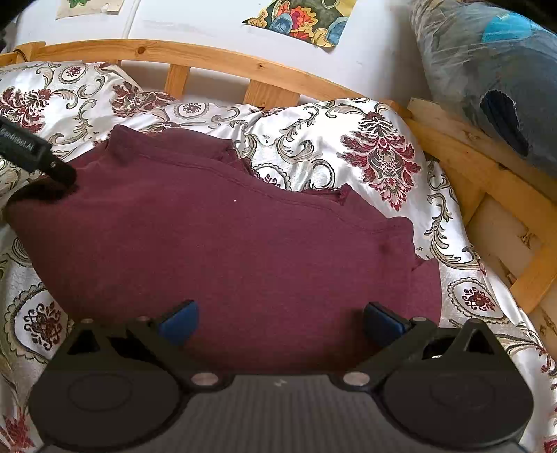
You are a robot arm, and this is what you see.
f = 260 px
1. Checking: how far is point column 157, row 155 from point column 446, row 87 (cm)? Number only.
49.2
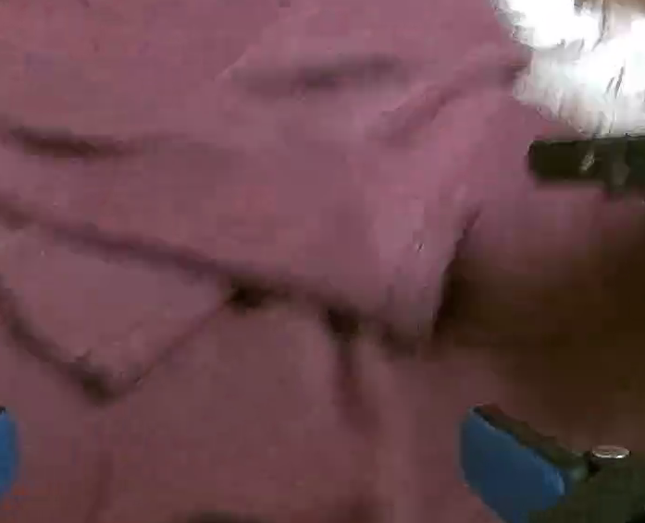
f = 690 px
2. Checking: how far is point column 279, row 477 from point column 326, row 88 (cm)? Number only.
21.3
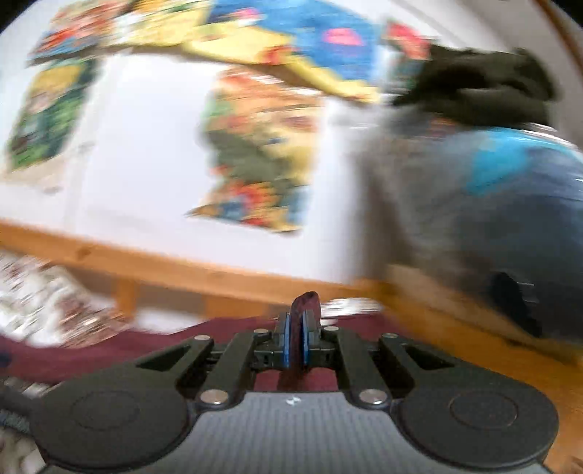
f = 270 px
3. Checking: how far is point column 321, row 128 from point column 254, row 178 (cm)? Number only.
20.5
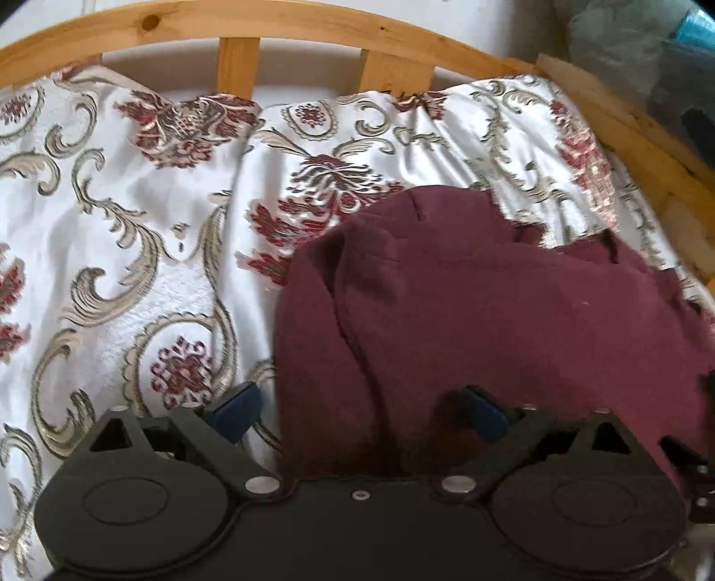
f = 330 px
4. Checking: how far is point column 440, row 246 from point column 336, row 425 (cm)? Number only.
13.8
